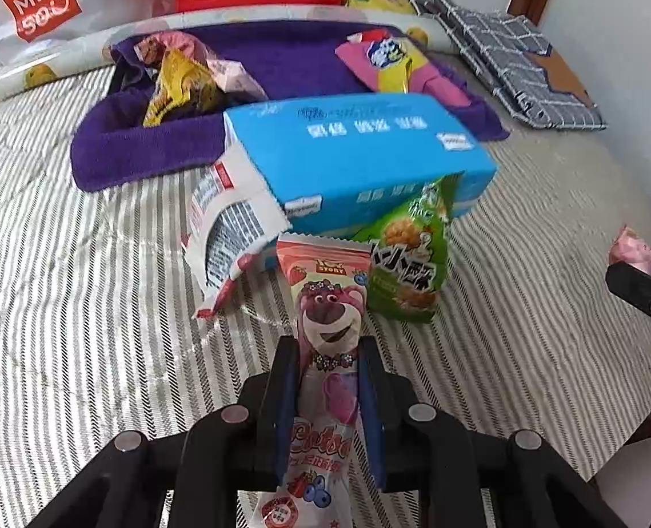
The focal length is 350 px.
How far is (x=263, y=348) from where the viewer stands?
174 millimetres

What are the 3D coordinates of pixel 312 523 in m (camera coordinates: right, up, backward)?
(-0.004, -0.081, -0.088)

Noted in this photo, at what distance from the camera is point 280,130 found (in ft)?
0.582

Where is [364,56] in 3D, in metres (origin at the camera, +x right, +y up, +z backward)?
(0.037, 0.194, -0.285)

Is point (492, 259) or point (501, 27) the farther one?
point (501, 27)

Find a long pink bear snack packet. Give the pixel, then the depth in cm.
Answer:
(326, 318), 11.6 cm

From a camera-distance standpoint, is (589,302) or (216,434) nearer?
(216,434)

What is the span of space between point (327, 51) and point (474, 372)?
36.6 centimetres

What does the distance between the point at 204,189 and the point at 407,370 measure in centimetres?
14.0

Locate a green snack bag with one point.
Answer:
[408,260]

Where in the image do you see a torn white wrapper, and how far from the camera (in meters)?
(228, 226), 0.146 meters

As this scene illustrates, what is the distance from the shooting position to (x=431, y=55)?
0.430m

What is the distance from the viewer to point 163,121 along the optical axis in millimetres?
223

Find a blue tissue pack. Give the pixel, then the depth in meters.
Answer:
(360,157), 0.176 meters

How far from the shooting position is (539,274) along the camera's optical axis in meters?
0.231

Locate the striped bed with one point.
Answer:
[17, 318]

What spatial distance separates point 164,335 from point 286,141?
0.393ft

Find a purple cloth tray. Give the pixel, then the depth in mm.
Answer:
(286, 55), 343 mm

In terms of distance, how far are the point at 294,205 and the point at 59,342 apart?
15.3 cm

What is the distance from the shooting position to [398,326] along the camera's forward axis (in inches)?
7.55

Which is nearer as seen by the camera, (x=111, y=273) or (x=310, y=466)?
(x=310, y=466)

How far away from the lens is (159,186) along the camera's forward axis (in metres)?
0.223

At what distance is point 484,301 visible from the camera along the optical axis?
0.210 m
